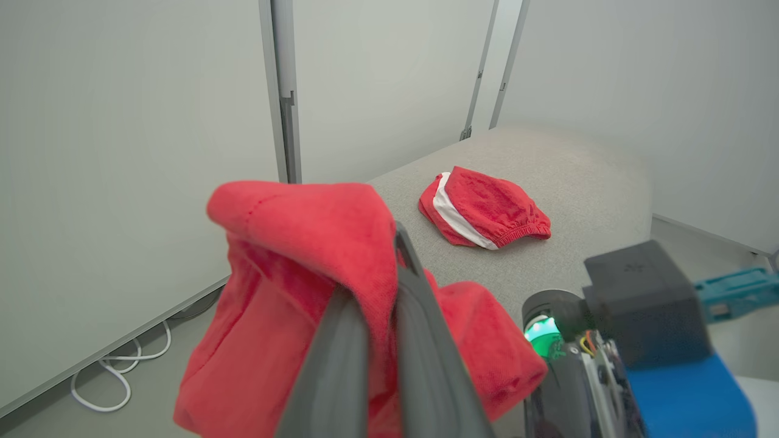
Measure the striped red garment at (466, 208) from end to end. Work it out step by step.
Actual span ≈ 22.8 cm
Edges: (421, 195), (551, 233)
Span in the image = sqrt((551 - 421)^2 + (233 - 195)^2) = 135 px
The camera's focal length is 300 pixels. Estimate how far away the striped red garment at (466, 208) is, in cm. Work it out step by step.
Depth = focal length * actual span / span in the image = 300 * 22.8 / 135 = 50.7 cm
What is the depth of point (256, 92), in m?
0.63
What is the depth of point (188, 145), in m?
0.56
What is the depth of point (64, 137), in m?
0.42
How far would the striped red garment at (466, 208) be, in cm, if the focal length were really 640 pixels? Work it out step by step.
Depth = focal length * actual span / span in the image = 640 * 22.8 / 135 = 108.1 cm
